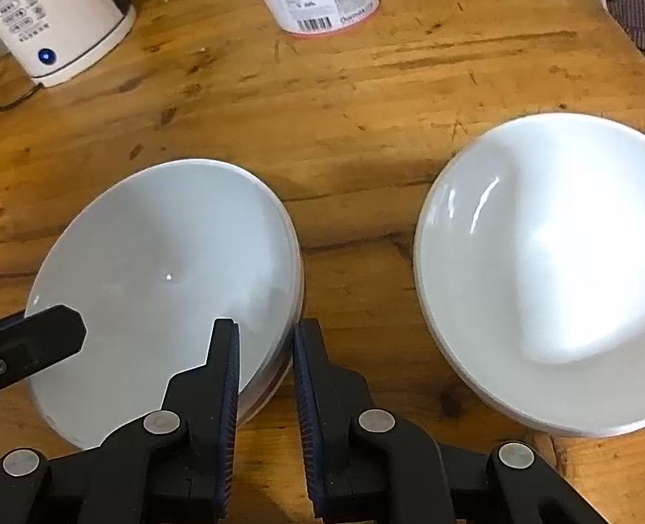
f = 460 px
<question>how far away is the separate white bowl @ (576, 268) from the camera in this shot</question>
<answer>About 159 millimetres</answer>
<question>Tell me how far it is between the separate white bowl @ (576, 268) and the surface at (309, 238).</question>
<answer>About 125 millimetres</answer>
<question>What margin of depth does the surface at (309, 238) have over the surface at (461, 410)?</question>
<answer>About 57 millimetres</answer>
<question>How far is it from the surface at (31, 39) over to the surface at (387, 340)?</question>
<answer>About 429 millimetres</answer>
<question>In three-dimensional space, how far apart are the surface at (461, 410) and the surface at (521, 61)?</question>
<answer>About 210 millimetres</answer>
